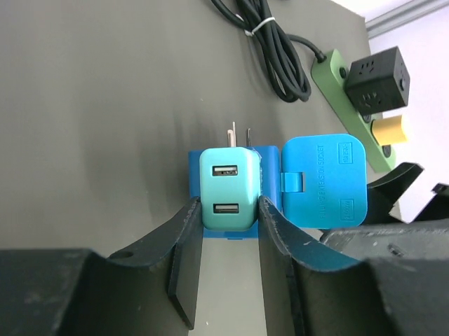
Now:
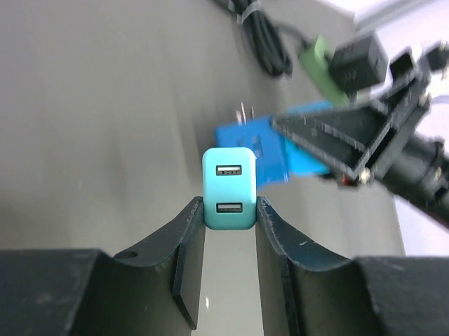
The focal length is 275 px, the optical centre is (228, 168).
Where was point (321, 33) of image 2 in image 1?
[333, 41]
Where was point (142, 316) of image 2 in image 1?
on the gripper
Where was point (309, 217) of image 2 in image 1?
hidden
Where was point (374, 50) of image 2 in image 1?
[398, 68]
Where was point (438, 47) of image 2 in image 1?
out of view
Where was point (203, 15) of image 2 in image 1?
[205, 28]
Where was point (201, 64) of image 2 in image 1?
[203, 91]
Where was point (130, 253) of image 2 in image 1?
on the gripper
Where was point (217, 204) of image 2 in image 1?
moved
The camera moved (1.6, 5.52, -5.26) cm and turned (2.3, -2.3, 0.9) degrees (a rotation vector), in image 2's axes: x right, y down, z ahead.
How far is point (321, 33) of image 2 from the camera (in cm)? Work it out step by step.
In image 1: (333, 41)
Lens distortion: small
Corrected for the turn = (333, 41) rotated by (-2.3, 2.3, -0.9) degrees = (342, 51)
Disparity in x = 342 - 321 = 21 px
Pixels from centre = 342 - 228 = 114 px
Depth = (focal length · move right - pixels from centre · move ahead) / disparity = (275 · 1.6 - 114 · (-5.26)) / 21 = (440 - (-599.64)) / 21 = 1039.64 / 21 = 49.5 cm
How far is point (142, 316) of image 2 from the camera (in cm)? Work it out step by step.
In image 1: it moves with the camera, so can't triangulate
Depth ≈ 4.6 cm
